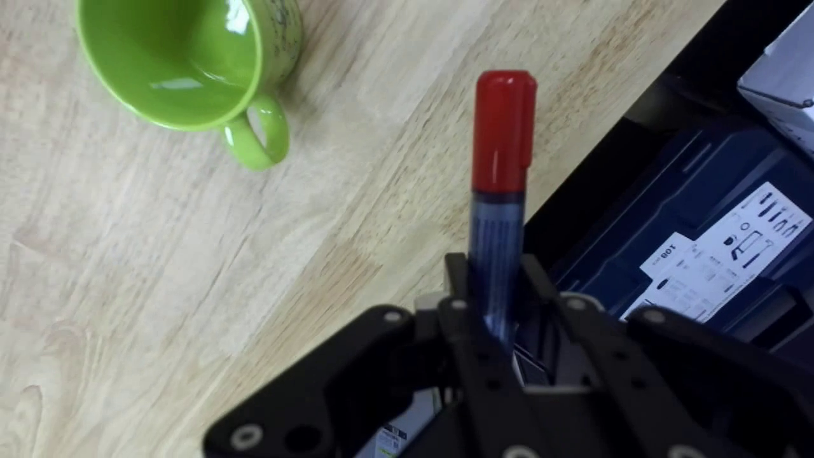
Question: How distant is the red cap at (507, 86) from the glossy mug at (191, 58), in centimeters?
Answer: Close to 24 centimeters.

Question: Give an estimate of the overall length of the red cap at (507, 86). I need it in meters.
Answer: Probably 0.04 meters.

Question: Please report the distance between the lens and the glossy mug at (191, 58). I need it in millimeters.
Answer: Approximately 299 millimeters.

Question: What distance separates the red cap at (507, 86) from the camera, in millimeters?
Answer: Looks like 140 millimeters.

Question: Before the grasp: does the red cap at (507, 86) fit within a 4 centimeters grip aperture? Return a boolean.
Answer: true

